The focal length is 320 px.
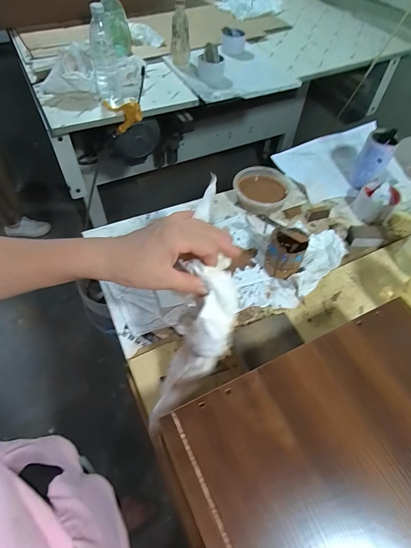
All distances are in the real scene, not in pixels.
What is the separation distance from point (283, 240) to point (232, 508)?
0.43m

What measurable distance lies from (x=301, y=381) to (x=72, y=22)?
1500mm

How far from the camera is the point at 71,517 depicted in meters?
0.34

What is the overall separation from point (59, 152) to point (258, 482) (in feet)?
3.08

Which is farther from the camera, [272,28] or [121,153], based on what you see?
[272,28]

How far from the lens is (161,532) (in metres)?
1.06

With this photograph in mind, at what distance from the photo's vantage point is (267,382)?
0.36 meters

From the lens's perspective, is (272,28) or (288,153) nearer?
(288,153)

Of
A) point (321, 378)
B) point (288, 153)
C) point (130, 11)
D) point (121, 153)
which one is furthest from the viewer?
point (130, 11)

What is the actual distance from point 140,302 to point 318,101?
5.273 feet

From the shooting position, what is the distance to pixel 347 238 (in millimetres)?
675

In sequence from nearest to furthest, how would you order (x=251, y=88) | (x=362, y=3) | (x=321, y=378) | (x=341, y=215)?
1. (x=321, y=378)
2. (x=341, y=215)
3. (x=251, y=88)
4. (x=362, y=3)

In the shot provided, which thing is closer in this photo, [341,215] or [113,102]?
[341,215]

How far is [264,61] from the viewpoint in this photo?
3.648ft

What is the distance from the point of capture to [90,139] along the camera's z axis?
1.21 metres

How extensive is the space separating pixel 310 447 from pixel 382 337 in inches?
6.77

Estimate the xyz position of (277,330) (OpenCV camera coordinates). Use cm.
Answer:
(11.0, 8.7, 49.7)

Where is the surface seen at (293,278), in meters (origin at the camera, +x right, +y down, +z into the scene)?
(0.159, 0.008, 0.583)

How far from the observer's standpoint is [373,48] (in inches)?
50.24

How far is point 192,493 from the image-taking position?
0.30m

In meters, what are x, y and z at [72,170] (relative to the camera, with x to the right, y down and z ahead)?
(-0.402, -0.312, 0.981)

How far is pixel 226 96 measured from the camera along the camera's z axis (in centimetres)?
97.1

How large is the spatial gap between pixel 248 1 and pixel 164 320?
5.248 feet
